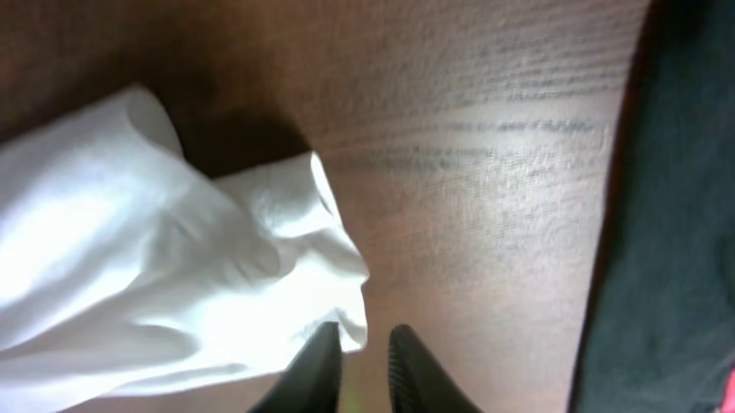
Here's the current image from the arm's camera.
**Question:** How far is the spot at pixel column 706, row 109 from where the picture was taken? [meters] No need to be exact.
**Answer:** 0.12m.

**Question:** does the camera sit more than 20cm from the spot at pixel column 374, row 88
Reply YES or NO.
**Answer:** NO.

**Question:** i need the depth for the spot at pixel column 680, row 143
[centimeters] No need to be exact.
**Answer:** 13cm.

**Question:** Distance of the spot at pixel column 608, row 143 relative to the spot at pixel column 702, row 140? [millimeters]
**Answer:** 27mm.

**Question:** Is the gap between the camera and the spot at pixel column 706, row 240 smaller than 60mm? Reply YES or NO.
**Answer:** NO.

